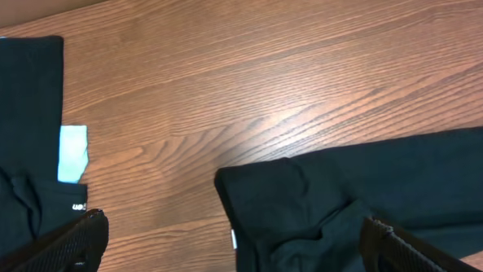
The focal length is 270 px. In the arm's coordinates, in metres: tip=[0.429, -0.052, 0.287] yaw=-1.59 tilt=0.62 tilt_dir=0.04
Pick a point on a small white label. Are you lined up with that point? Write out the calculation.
Small white label: at (233, 237)
Where the gripper would land, going straight down: (243, 187)
Offset right in the picture: about -0.015 m
Offset up in the picture: about -0.071 m
Picture right, in the arm's axes = (cos(yaw), sin(yaw)) = (cos(-1.59), sin(-1.59)) = (-0.019, -1.000)
Picture up, in the arm's axes = (-sin(yaw), cos(yaw)) = (1.000, -0.019)
Move = offset right * picture right + offset up * picture up = -0.015 * (-0.019, -1.000) + (-0.071) * (1.000, -0.019) = (-0.071, 0.016) m
Target = tip + move = (0.429, -0.052) + (-0.071, 0.016) = (0.358, -0.036) m
Length of the move = sqrt((-0.071)^2 + 0.016^2) = 0.073 m
Lined up (within 0.02 m)? 0.073 >= 0.02, so no
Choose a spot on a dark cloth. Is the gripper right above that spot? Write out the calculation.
Dark cloth: at (414, 180)
Where the gripper would land, going straight down: (243, 187)
Offset right in the picture: about 0.243 m
Offset up in the picture: about 0.011 m
Picture right, in the arm's axes = (cos(yaw), sin(yaw)) = (cos(-1.59), sin(-1.59)) = (-0.019, -1.000)
Picture up, in the arm's axes = (-sin(yaw), cos(yaw)) = (1.000, -0.019)
Move = offset right * picture right + offset up * picture up = 0.243 * (-0.019, -1.000) + 0.011 * (1.000, -0.019) = (0.006, -0.243) m
Target = tip + move = (0.429, -0.052) + (0.006, -0.243) = (0.435, -0.295) m
Length of the move = sqrt(0.006^2 + (-0.243)^2) = 0.243 m
Lined up (within 0.02 m)? 0.243 >= 0.02, so no
